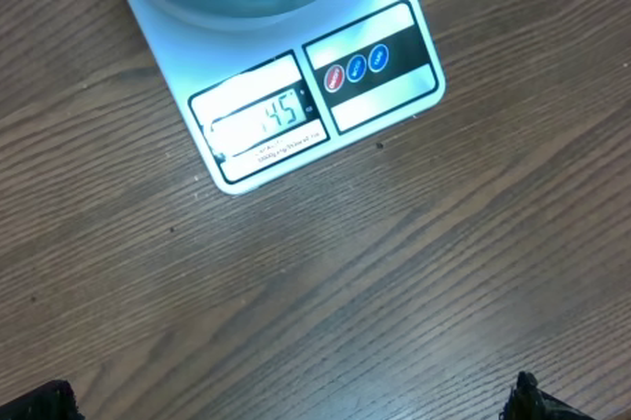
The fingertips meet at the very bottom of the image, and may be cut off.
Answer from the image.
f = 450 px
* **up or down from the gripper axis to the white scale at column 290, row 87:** up
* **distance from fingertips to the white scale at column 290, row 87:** 21.1 centimeters
